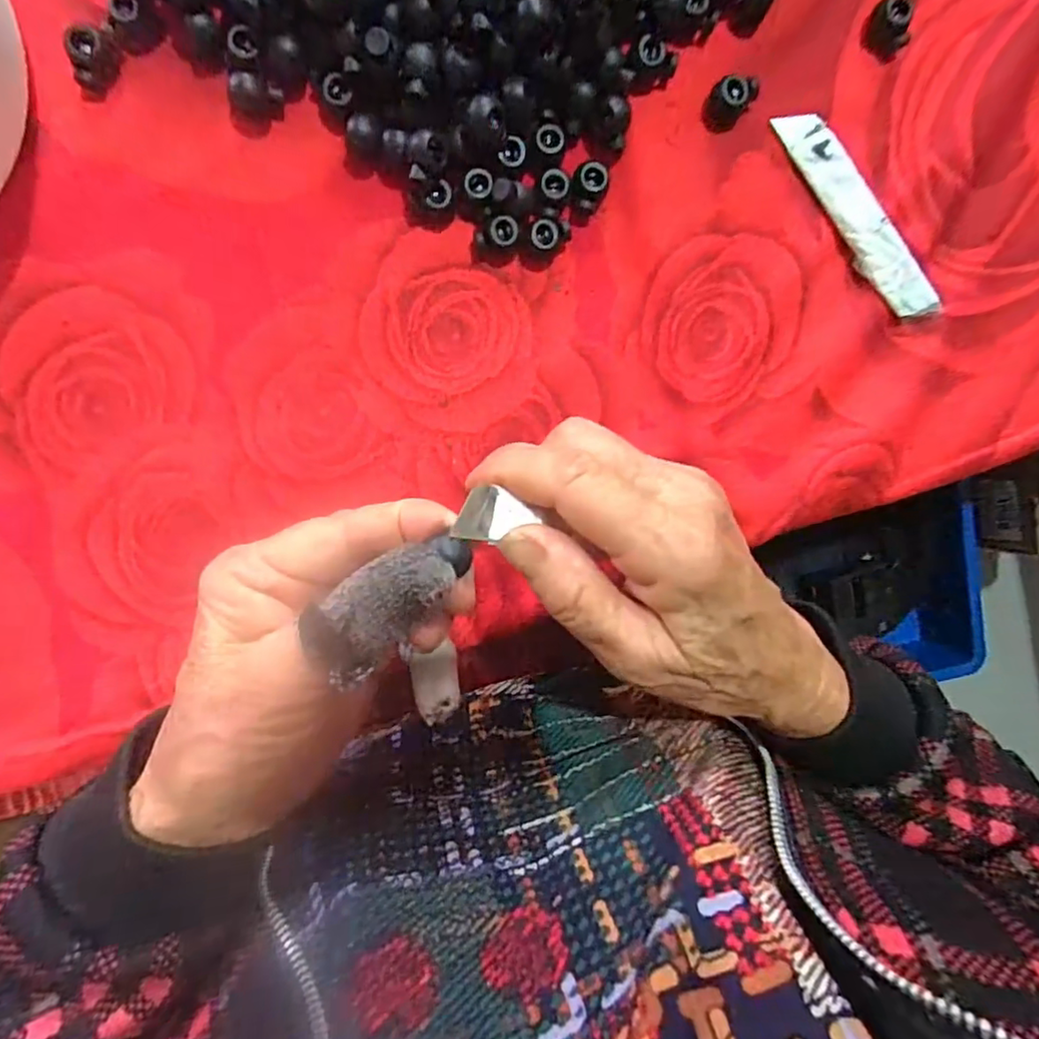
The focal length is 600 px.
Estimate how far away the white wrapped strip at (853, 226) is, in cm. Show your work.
Edges: (790, 115), (921, 318)
Physical size ≈ 10.3 cm
Apparent size = √((921 - 790)² + (318 - 115)²) = 242 px
Distance = focal length · physical size / apparent size = 600 · 10.3 / 242 = 25.5 cm
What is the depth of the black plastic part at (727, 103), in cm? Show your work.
Edges: (749, 76), (709, 130)
Physical size ≈ 2.7 cm
Apparent size = √((749 - 709)² + (130 - 76)²) = 67 px
Distance = focal length · physical size / apparent size = 600 · 2.7 / 67 = 24.2 cm
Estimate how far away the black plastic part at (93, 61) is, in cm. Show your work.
Edges: (93, 24), (94, 99)
Physical size ≈ 2.8 cm
Apparent size = √((94 - 93)² + (99 - 24)²) = 75 px
Distance = focal length · physical size / apparent size = 600 · 2.8 / 75 = 22.4 cm
